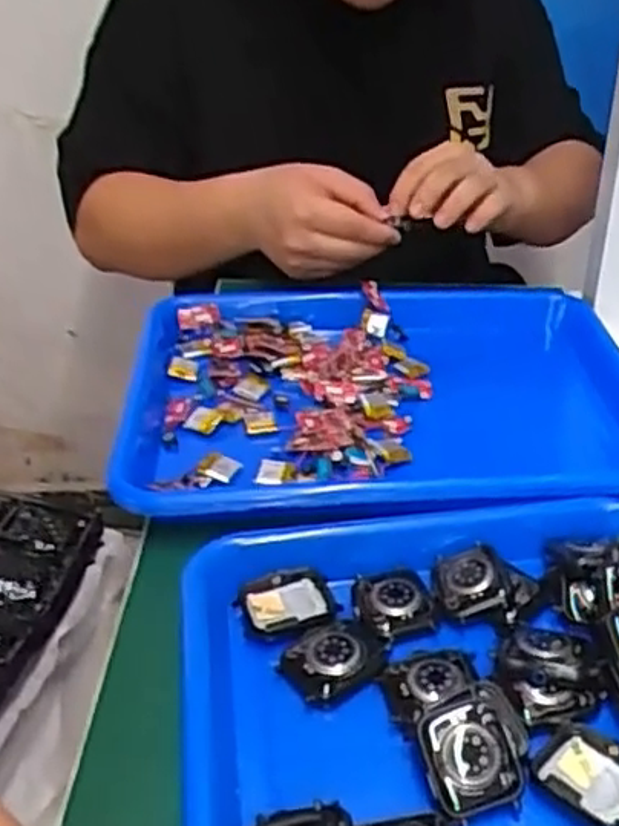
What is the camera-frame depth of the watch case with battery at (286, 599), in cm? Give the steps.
Opposite edges: (243, 616), (329, 588)
Real size parallel to the image plane ≈ 4.6 cm
Size in pixels = √((329 − 243)² + (616 − 588)²) = 90 px
Focal length ≈ 900 px
Depth = focal length × real size ÷ size in pixels = 900 × 4.6 ÷ 90 = 46.0 cm
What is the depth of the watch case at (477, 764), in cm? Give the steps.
Opposite edges: (452, 699), (492, 809)
Real size parallel to the image plane ≈ 4.8 cm
Size in pixels = √((492 − 452)² + (809 − 699)²) = 117 px
Depth = focal length × real size ÷ size in pixels = 900 × 4.8 ÷ 117 = 36.9 cm
